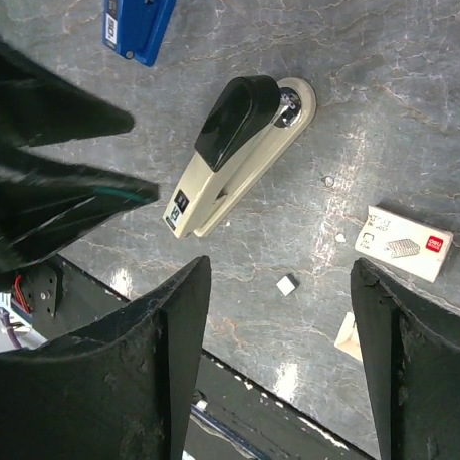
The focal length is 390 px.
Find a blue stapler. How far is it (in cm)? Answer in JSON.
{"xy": [141, 12], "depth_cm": 30.7}
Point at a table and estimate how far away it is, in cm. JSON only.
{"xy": [256, 314], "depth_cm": 32.7}
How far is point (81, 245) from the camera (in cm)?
43.2
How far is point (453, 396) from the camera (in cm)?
6.2
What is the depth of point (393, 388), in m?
0.096
